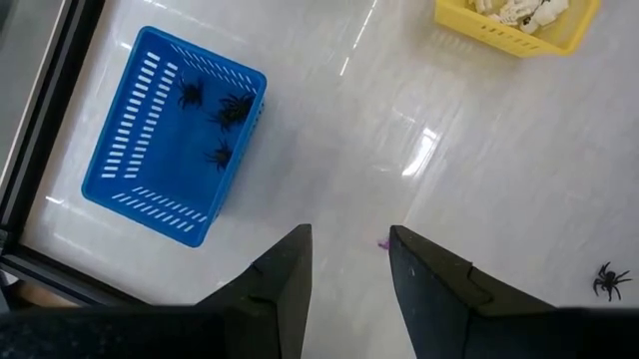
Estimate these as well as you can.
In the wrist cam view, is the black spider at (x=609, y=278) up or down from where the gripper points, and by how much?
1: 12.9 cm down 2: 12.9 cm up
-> 1
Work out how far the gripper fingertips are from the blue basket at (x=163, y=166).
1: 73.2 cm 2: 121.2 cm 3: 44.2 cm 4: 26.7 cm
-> 4
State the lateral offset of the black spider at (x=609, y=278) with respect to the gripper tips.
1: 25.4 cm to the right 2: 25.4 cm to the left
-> 1
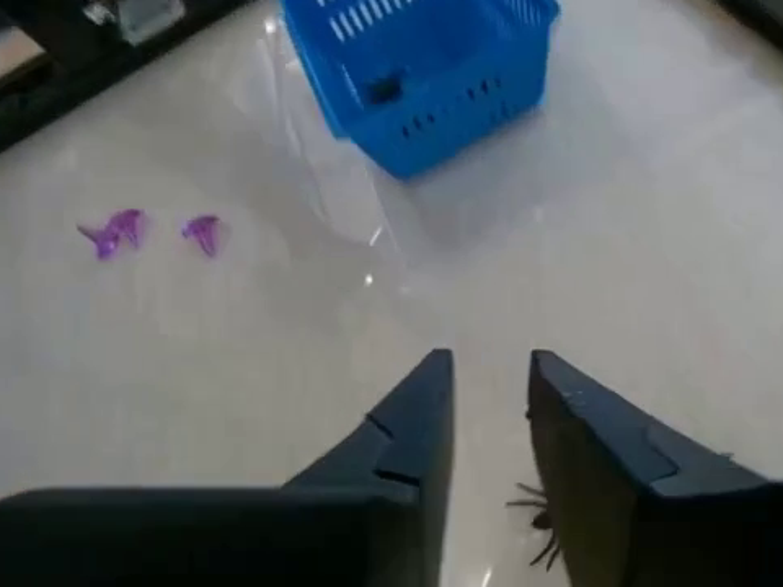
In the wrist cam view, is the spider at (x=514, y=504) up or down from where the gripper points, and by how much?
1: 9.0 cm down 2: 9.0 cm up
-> 1
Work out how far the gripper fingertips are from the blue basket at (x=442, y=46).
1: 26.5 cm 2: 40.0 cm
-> 1
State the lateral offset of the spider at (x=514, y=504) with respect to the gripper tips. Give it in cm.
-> 1.3 cm to the right
